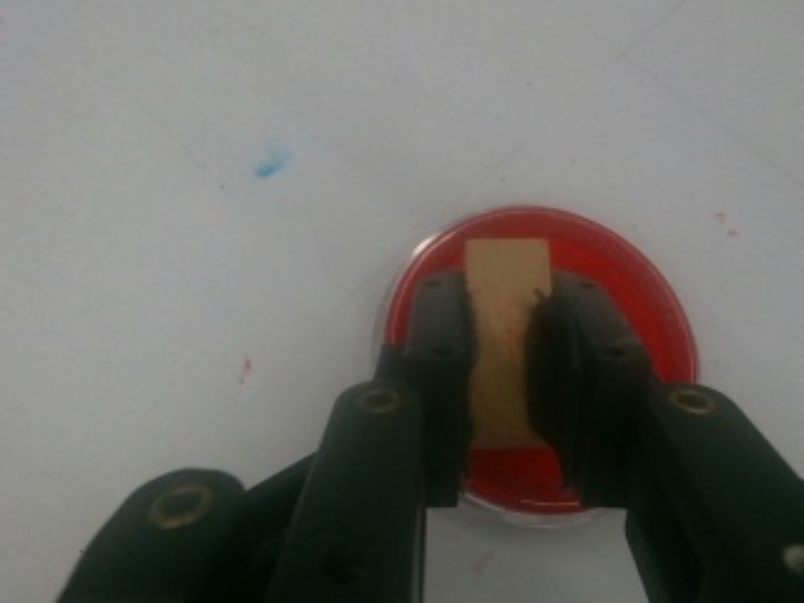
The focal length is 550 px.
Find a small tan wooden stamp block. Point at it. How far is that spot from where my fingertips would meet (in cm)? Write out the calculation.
Where the fingertips would meet: pixel (502, 333), depth ~ 11.2 cm
Small tan wooden stamp block: pixel (506, 295), depth ~ 9.9 cm
Forward = object depth - fingertip depth = 9.9 - 11.2 = -1.3 cm
Right of the fingertips ~ 0.0 cm
Down from the fingertips ~ -0.8 cm
Total distance = sqrt(forward**2 + right**2 + down**2) = sqrt((-1.3)**2 + 0.0**2 + (-0.8)**2) = 1.5 cm
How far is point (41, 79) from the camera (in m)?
0.160
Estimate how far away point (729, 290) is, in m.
0.161
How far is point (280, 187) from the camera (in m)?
0.156
